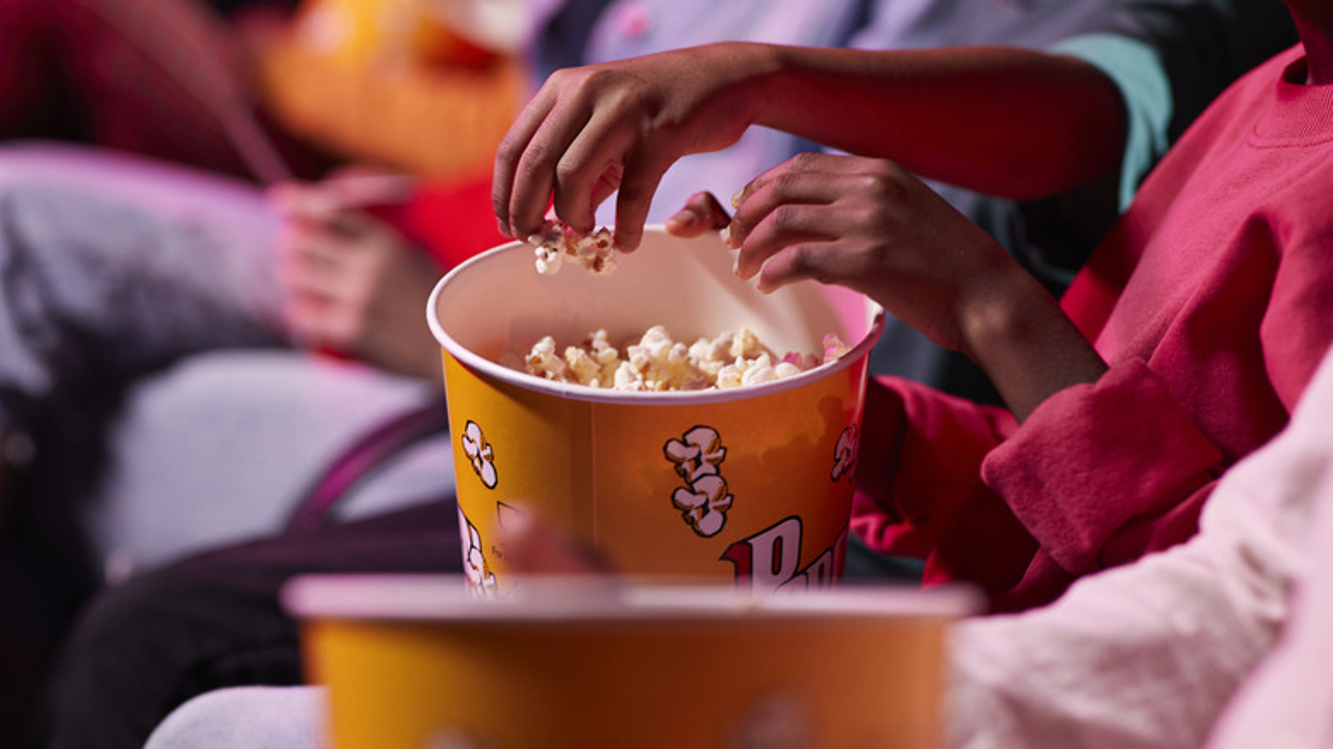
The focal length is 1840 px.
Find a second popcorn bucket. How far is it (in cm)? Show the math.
Location: (653, 443)
Edges: (445, 371), (855, 464)
Apparent span = sqrt((855 - 445)^2 + (464 - 371)^2) = 420 px
Actual span: about 16.2 cm
Distance = focal length * actual span / apparent span = 1840 * 16.2 / 420 = 71.0 cm
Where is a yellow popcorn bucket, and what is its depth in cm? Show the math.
Location: (622, 664)
Edges: (310, 659), (940, 669)
Apparent span = sqrt((940 - 310)^2 + (669 - 659)^2) = 630 px
Actual span: about 17.9 cm
Distance = focal length * actual span / apparent span = 1840 * 17.9 / 630 = 52.3 cm
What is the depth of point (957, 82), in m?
0.874
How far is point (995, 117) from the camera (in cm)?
89.0
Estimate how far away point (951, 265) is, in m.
0.717
